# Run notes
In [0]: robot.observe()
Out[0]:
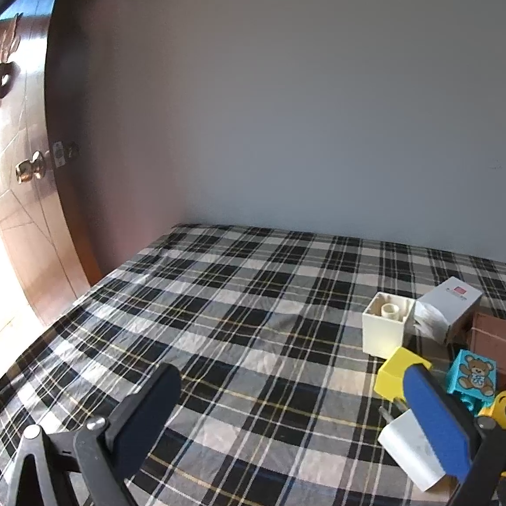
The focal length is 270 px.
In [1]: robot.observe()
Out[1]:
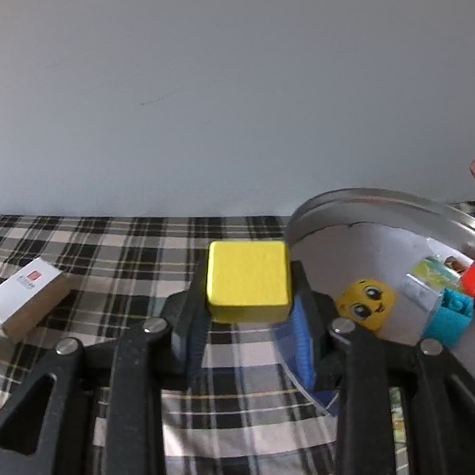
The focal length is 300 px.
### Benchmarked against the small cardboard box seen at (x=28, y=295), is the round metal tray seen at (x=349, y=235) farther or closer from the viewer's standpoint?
farther

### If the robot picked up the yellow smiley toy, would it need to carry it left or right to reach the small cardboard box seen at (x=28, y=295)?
left

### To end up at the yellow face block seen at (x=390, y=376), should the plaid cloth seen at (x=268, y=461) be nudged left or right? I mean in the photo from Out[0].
right

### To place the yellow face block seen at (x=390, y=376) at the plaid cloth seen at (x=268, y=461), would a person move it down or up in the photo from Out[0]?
down

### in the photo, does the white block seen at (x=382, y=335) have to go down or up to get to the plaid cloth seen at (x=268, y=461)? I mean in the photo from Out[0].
down

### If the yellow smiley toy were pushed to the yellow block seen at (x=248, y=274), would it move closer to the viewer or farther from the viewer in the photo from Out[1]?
closer

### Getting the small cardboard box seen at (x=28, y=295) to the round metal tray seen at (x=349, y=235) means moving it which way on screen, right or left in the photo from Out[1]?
right

